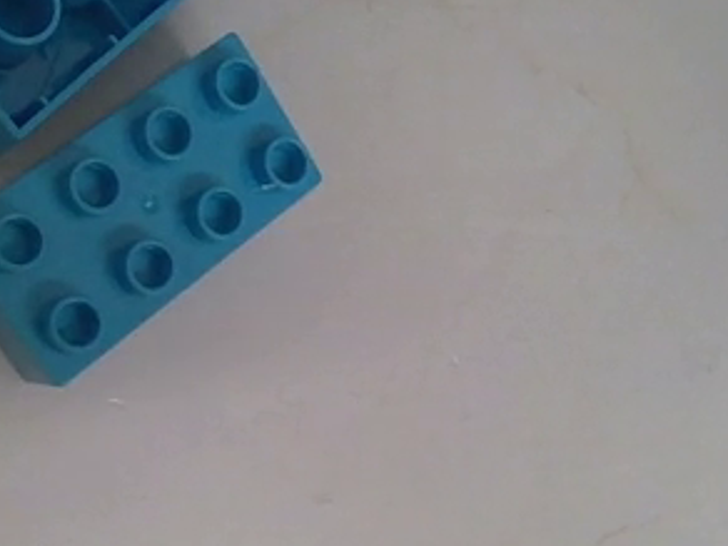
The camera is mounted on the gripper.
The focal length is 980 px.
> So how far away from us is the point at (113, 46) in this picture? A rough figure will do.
6 in
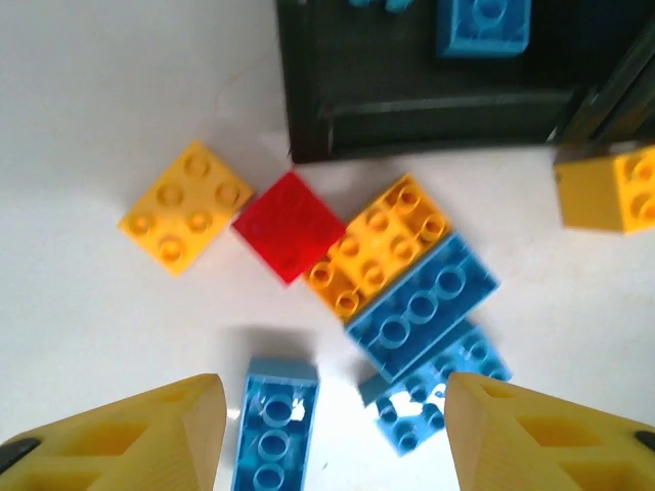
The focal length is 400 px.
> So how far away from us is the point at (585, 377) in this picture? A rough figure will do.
8 in
